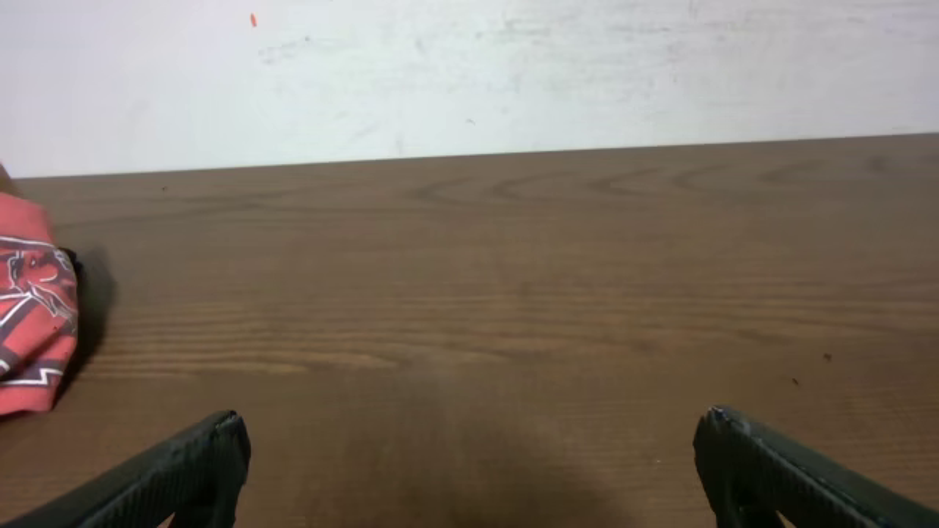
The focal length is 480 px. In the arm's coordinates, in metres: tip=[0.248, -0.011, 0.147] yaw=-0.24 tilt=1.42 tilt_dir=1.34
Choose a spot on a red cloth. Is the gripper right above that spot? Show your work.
Red cloth: at (37, 273)
Spot straight below the gripper: below the picture
Offset right in the picture ≈ -0.302 m
Offset up in the picture ≈ 0.202 m
Picture right, in the arm's axes = (cos(yaw), sin(yaw)) = (cos(-0.24), sin(-0.24)) = (0.971, -0.238)
Picture up, in the arm's axes = (-sin(yaw), cos(yaw)) = (0.238, 0.971)
Move = offset right × picture right + offset up × picture up = -0.302 × (0.971, -0.238) + 0.202 × (0.238, 0.971) = (-0.245, 0.268) m
New position = tip + move = (0.248, -0.011) + (-0.245, 0.268) = (0.003, 0.257) m
Length of the move = √((-0.245)² + 0.268²) = 0.363 m
Lined up (within 0.02 m)? 0.363 ≥ 0.02, so no
